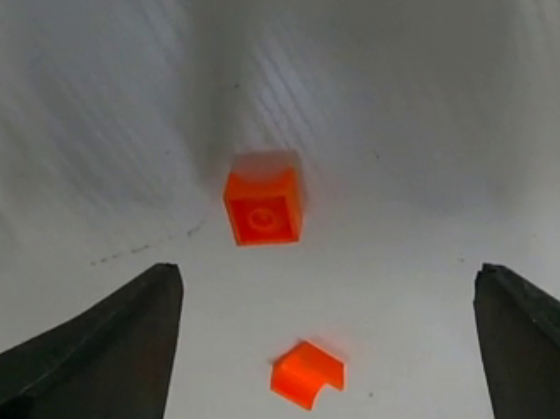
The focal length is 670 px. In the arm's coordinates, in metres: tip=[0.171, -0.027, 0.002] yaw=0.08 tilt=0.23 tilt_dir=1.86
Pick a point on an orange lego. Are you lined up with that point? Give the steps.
Orange lego: at (308, 368)
Going straight down, the gripper lands at: (330, 211)
Gap right in the image ≈ -0.007 m
Gap up in the image ≈ -0.057 m
Image right, in the arm's axes = (cos(yaw), sin(yaw)) = (cos(0.08), sin(0.08)) = (0.997, 0.080)
Image up, in the arm's axes = (-sin(yaw), cos(yaw)) = (-0.080, 0.997)
Move = gap right × image right + gap up × image up = -0.007 × (0.997, 0.080) + (-0.057) × (-0.080, 0.997) = (-0.002, -0.057) m
New position = tip + move = (0.171, -0.027) + (-0.002, -0.057) = (0.169, -0.084) m
Distance to move = √((-0.002)² + (-0.057)²) = 0.057 m
Lined up (within 0.02 m)? 0.057 ≥ 0.02, so no
